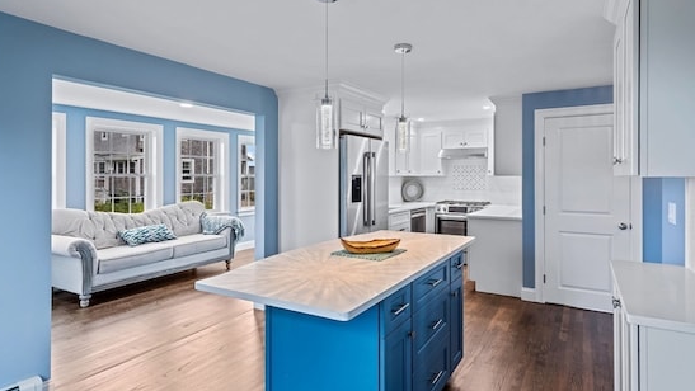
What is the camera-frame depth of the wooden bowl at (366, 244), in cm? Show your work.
Edges: (341, 245), (398, 245)
True span across the view: about 35.7 cm
Apparent span = 398 - 341 = 57 px
Focal length: about 410 px
Distance from the camera = focal length * true span / apparent span = 410 * 35.7 / 57 = 256.8 cm
